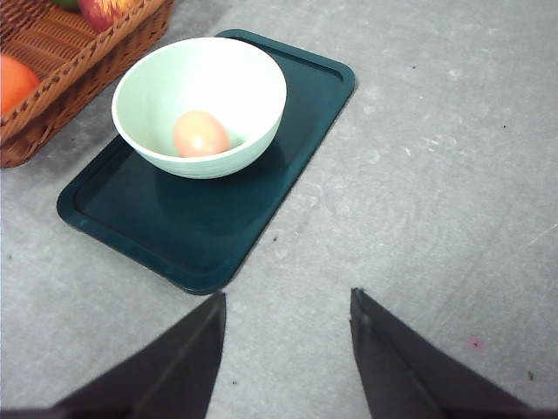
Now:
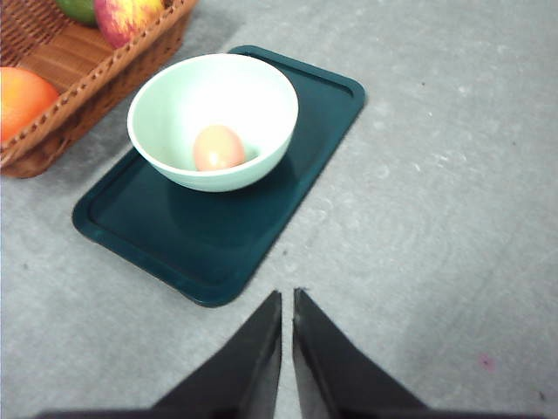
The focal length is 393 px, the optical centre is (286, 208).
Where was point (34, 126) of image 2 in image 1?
[15, 113]
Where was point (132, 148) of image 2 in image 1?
[118, 135]
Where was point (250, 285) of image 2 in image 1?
[240, 272]
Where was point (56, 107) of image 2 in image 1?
[37, 94]
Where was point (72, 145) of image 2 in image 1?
[56, 133]
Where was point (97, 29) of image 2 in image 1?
[79, 13]
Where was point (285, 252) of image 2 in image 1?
[275, 239]
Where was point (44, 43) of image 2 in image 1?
[24, 28]
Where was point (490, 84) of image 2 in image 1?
[480, 67]
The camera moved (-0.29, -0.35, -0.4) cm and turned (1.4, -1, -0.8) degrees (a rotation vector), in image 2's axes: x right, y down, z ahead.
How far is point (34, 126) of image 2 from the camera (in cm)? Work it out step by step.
Same point in image 1: (15, 113)
Lens distortion: small
Corrected for the turn = (15, 113) rotated by (-1.4, 1, 0.8) degrees = (28, 120)
Disparity in x = 28 − 34 = -6 px, too small to triangulate
Estimated depth ≈ 30.6 cm
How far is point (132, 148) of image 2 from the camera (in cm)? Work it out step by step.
Same point in image 1: (118, 135)
Lens distortion: small
Corrected for the turn = (118, 135) rotated by (-1.4, 1, 0.8) degrees = (128, 143)
Disparity in y = 143 − 148 = -5 px, too small to triangulate
Estimated depth ≈ 37.0 cm
